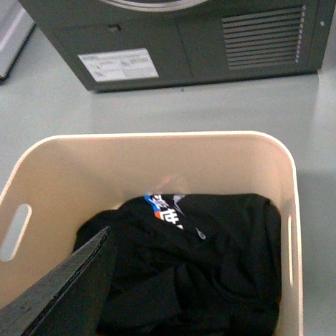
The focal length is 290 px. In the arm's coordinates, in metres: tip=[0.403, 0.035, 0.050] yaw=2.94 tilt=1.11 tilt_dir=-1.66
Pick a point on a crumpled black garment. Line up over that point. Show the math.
Crumpled black garment: pixel (188, 272)
Going straight down, the gripper lands at: (260, 319)
Gap right in the picture ≈ -0.097 m
Gap up in the picture ≈ 0.059 m
Picture right, in the arm's axes = (cos(yaw), sin(yaw)) = (cos(2.94), sin(2.94)) = (-0.980, 0.200)
Picture up, in the arm's axes = (-sin(yaw), cos(yaw)) = (-0.200, -0.980)
Move = gap right * picture right + gap up * picture up = -0.097 * (-0.980, 0.200) + 0.059 * (-0.200, -0.980) = (0.083, -0.077) m
Target = tip + move = (0.403, 0.035) + (0.083, -0.077) = (0.486, -0.042) m
Length of the move = sqrt(0.083^2 + (-0.077)^2) = 0.113 m
Already lined up (within 0.02 m)? 0.113 >= 0.02, so no
